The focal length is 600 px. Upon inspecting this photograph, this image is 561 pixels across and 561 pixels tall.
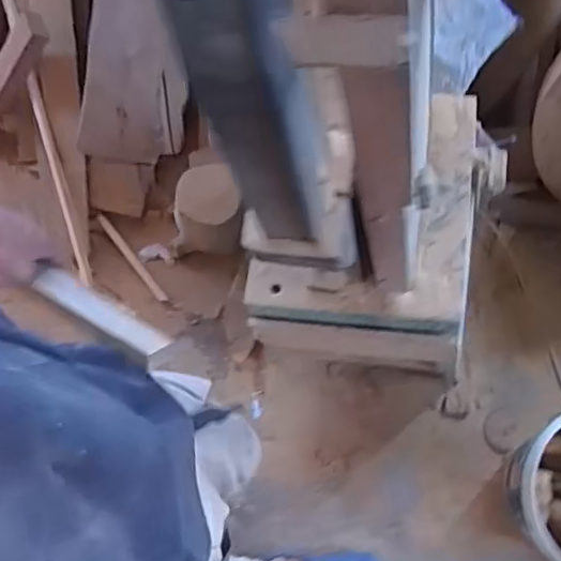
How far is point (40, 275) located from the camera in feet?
2.213

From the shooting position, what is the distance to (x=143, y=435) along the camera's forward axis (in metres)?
0.406

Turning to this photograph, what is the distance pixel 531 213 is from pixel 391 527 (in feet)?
2.691

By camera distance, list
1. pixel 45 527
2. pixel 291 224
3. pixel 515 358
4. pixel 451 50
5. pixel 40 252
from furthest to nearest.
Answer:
1. pixel 515 358
2. pixel 451 50
3. pixel 40 252
4. pixel 291 224
5. pixel 45 527

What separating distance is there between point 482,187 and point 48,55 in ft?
3.656

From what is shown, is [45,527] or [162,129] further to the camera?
[162,129]

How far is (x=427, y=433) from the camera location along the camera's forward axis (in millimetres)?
1329

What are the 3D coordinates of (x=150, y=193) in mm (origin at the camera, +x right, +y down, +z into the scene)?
(-316, -217, 1597)

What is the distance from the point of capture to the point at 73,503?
35.4 centimetres

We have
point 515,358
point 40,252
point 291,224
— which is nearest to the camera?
point 291,224

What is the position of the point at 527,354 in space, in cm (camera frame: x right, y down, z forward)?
(59.4, 18.0, 135.2)

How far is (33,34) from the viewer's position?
151.0 centimetres

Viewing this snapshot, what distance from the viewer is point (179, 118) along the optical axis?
1.591 m

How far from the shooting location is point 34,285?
0.659 metres

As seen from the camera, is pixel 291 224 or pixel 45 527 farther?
pixel 291 224

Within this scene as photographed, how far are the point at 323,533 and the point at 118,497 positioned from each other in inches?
40.87

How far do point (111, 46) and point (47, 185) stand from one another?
40.1 centimetres

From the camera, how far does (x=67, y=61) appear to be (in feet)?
5.161

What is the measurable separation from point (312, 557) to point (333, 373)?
40.5cm

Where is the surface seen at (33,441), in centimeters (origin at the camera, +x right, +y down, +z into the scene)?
(-11.6, 7.9, 30.8)

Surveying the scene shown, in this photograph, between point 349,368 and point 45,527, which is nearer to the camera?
point 45,527

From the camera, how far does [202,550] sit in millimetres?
544

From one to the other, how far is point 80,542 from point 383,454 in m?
1.074
